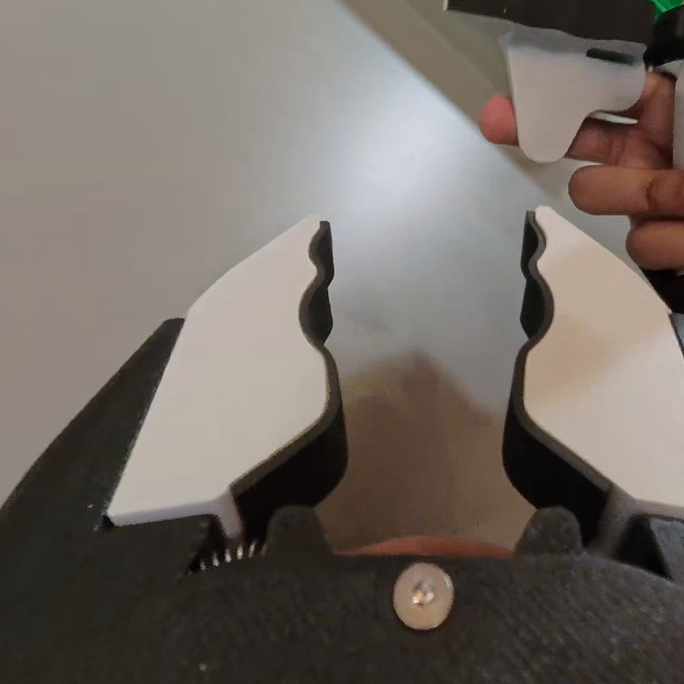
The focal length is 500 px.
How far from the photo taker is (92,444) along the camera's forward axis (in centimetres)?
8.0

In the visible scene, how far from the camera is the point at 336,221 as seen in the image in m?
0.23

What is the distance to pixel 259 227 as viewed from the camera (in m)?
0.21

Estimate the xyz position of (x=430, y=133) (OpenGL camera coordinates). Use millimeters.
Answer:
(54, 130, -284)

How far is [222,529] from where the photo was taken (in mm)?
72

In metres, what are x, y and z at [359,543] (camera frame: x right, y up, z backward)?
(0.008, -0.060, -0.175)

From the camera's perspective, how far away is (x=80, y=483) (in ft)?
0.25

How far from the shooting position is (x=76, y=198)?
0.19m

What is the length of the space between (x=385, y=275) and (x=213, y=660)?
7.20 inches

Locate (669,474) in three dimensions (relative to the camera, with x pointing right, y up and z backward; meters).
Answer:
(0.042, -0.016, -0.062)

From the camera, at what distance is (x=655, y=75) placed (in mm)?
164

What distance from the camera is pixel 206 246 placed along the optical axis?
19.7 centimetres

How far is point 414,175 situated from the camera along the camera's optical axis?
0.856ft
